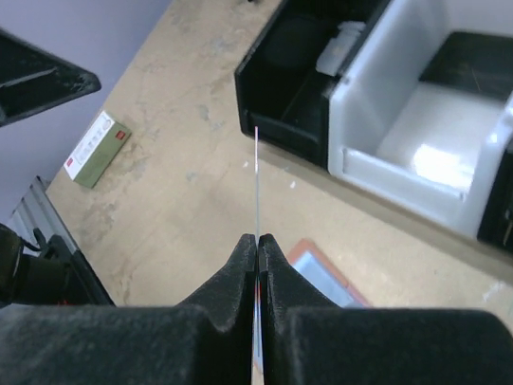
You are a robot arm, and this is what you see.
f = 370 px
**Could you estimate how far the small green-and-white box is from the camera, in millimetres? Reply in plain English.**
Roughly 560 millimetres.

